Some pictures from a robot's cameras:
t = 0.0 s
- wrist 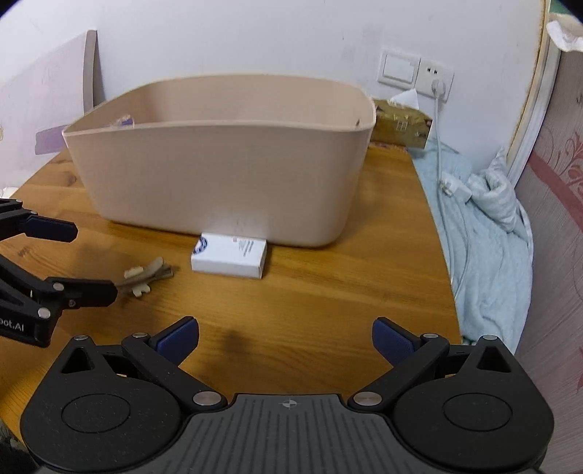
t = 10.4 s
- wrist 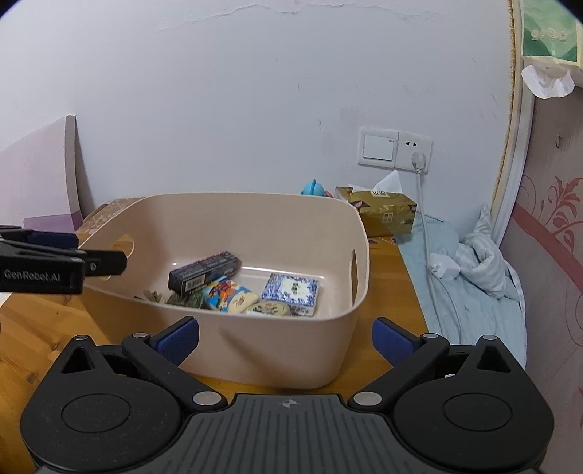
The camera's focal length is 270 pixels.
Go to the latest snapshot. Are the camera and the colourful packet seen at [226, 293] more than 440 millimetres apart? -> No.
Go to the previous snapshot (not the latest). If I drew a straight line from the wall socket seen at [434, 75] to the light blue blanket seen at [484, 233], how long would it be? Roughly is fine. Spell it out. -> Three hundred sixty-nine millimetres.
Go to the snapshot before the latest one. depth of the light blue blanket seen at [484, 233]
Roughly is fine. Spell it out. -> Three hundred ninety-eight millimetres.
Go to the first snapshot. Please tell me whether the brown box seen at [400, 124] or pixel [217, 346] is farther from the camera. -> The brown box seen at [400, 124].
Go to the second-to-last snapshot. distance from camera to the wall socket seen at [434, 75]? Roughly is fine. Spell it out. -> Four hundred forty-five millimetres.
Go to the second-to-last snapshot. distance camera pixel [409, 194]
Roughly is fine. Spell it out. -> Three hundred twenty-eight millimetres.
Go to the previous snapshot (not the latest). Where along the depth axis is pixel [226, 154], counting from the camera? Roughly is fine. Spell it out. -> One hundred sixty-nine millimetres.
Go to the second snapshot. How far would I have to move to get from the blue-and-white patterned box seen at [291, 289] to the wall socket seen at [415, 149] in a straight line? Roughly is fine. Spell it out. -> Four hundred fifty-three millimetres.
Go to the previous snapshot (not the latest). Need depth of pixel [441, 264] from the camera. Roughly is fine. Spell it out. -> Two hundred forty-six millimetres.
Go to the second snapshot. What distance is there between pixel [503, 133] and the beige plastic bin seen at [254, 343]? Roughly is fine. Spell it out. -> Seven hundred twenty-nine millimetres.
